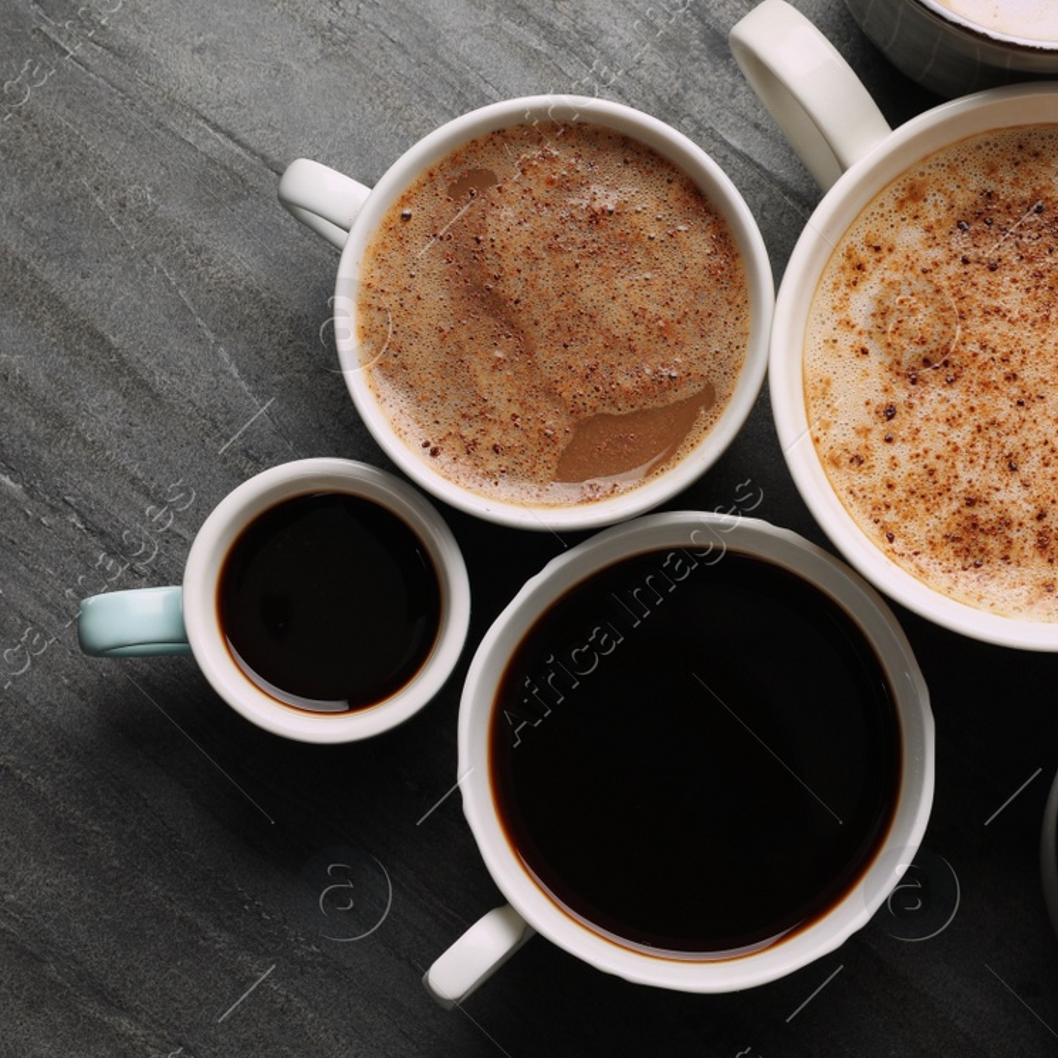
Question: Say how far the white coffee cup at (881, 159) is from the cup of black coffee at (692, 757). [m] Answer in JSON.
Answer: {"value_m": 0.126}

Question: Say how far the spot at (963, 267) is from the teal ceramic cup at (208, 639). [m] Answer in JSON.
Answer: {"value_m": 0.168}

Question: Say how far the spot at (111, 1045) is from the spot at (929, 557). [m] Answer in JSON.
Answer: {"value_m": 0.210}

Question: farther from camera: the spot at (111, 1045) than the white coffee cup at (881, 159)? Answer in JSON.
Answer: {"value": true}

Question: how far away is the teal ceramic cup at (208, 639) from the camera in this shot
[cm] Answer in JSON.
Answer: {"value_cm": 32.6}

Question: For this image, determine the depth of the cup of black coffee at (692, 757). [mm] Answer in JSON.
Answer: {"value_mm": 333}

